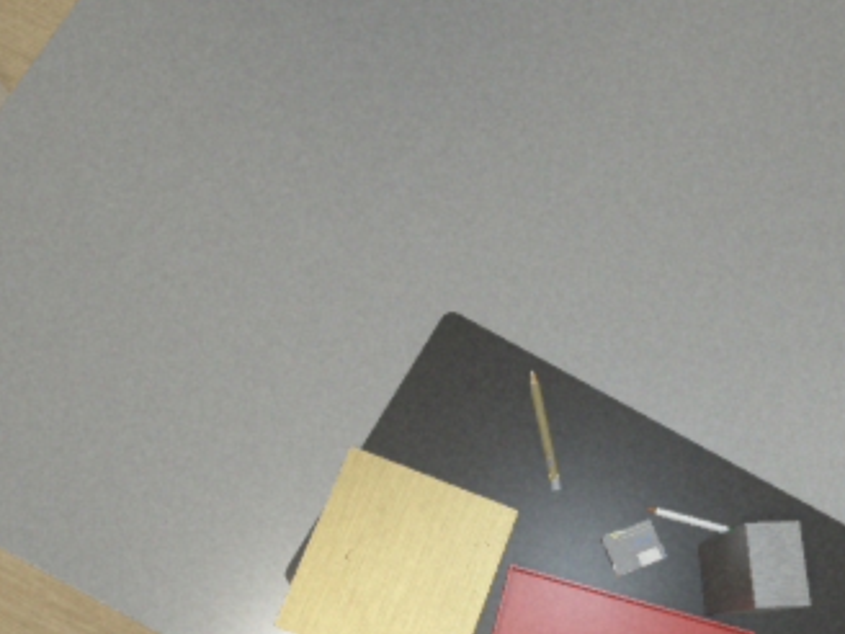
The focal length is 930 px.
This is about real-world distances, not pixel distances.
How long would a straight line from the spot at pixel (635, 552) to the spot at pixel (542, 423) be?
0.166 m
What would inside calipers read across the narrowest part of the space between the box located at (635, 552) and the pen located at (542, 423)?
0.064 m
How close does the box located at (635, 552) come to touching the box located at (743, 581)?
0.036 m
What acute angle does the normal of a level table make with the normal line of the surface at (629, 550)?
0 degrees
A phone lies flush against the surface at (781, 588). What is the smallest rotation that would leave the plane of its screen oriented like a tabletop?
0 degrees
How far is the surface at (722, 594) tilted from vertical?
0 degrees
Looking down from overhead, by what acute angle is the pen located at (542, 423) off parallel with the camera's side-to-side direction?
80 degrees
